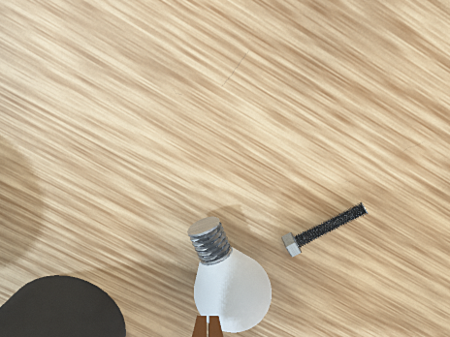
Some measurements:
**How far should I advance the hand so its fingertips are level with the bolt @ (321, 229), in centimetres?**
4.9 centimetres

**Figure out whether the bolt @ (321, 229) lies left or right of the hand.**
Right

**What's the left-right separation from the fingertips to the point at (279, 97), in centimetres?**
Right by 2.7 centimetres

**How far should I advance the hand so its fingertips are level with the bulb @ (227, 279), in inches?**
1.2 inches

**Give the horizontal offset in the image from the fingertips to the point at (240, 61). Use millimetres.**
Right by 12 millimetres

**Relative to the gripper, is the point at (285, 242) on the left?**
No

